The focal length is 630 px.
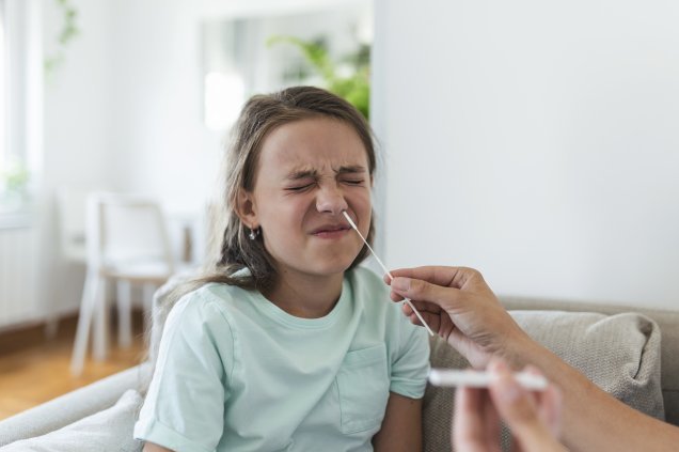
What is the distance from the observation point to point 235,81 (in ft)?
13.2

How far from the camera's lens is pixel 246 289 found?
1025mm

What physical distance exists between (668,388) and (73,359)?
3063 mm

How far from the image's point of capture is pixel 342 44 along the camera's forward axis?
375 cm

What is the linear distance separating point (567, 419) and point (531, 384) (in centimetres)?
47

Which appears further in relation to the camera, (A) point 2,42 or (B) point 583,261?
(A) point 2,42

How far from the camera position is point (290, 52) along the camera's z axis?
3860 millimetres

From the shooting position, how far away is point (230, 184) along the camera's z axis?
41.9 inches

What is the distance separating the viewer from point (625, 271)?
4.33 ft

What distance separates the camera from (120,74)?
13.9 feet

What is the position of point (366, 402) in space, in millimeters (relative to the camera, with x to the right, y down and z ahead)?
(45, 289, 1041)

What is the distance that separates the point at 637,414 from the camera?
2.87 ft

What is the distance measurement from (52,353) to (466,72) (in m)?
2.99

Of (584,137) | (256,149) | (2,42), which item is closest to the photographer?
(256,149)

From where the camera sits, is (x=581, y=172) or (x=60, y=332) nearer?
(x=581, y=172)

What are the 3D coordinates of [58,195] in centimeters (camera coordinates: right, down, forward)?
(-164, -18, 369)

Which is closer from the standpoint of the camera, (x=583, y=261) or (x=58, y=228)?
(x=583, y=261)

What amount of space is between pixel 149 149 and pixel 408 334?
3.45m

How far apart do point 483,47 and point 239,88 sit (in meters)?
2.81

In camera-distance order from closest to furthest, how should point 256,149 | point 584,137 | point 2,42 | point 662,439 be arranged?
1. point 662,439
2. point 256,149
3. point 584,137
4. point 2,42

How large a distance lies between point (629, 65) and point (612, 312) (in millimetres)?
495

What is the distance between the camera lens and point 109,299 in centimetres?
419

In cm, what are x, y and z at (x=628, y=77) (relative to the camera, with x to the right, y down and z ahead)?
(58, -30, 128)
